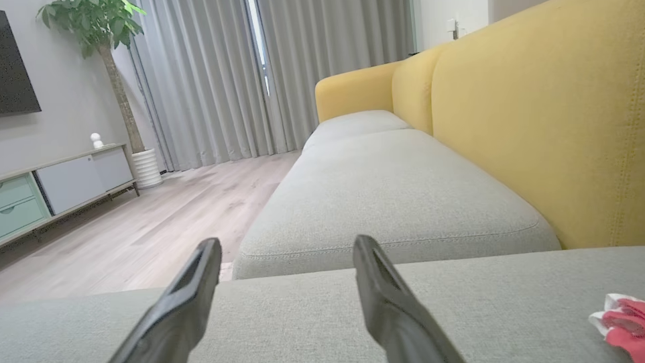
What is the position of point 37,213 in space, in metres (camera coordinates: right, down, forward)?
(-1.810, 0.191, 1.874)

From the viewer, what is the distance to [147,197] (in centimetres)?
273.6

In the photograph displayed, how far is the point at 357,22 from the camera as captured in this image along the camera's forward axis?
11.125 ft

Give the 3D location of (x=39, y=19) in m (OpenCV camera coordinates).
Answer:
(-2.266, -1.318, 2.507)

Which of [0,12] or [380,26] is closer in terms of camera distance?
[0,12]

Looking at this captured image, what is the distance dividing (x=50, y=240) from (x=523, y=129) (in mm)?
2669

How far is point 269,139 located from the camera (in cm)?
372.8

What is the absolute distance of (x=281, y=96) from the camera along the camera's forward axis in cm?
361.0

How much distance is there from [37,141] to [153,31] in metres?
1.799

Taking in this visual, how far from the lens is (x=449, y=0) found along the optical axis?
2.129 metres

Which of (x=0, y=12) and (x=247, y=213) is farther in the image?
(x=0, y=12)

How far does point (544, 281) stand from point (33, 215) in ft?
8.310

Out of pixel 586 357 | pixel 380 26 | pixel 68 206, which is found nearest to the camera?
pixel 586 357

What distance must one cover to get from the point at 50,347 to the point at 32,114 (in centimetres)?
282.2

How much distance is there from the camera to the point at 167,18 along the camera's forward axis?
137.40 inches

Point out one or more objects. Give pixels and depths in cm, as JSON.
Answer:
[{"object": "leafy green potted plant", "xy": [94, 6], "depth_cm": 265.8}]

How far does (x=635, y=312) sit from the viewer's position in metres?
0.232

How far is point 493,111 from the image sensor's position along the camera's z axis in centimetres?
85.1
